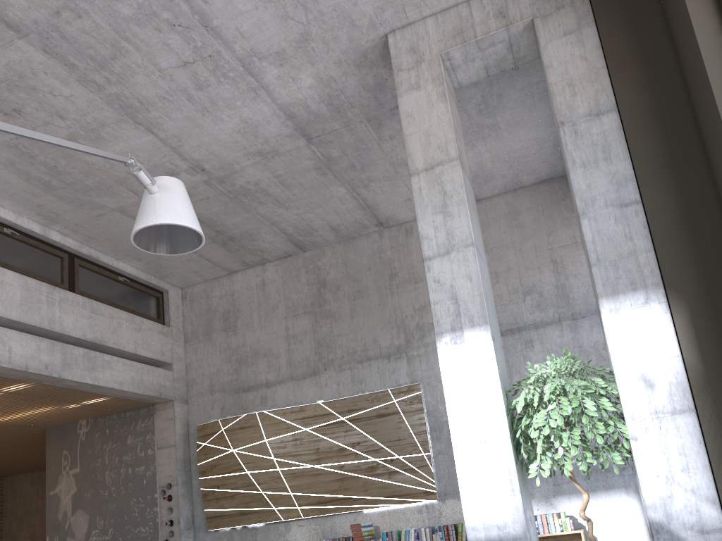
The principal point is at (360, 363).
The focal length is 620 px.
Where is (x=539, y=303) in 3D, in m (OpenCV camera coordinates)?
(2.23, -0.74, 7.71)

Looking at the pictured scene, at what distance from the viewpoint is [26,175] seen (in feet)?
21.3

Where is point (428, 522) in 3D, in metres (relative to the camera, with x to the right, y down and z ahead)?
(0.84, 1.99, 7.74)

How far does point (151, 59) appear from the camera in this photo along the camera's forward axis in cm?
516

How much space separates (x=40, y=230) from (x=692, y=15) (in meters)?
6.97

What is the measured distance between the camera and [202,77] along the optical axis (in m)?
5.44

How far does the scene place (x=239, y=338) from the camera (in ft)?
30.5

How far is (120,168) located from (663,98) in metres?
5.20

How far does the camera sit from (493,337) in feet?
14.7

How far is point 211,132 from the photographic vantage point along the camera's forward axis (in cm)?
620

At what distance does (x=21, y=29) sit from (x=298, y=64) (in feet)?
7.10

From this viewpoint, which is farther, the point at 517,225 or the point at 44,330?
the point at 517,225

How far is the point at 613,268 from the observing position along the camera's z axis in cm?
416

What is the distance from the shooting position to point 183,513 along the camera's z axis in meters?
8.83

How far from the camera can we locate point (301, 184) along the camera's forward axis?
733cm

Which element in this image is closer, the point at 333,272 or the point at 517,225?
the point at 517,225

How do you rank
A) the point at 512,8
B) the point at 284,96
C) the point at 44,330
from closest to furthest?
the point at 512,8 → the point at 284,96 → the point at 44,330

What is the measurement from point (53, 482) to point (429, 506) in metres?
6.02

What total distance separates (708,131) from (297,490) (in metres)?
6.27

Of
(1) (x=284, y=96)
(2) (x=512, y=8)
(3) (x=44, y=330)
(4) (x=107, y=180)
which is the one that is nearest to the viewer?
(2) (x=512, y=8)

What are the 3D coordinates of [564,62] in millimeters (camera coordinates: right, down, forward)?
(1502, -2226, 4566)

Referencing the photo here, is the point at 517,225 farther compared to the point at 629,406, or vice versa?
the point at 517,225

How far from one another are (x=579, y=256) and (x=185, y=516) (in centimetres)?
641
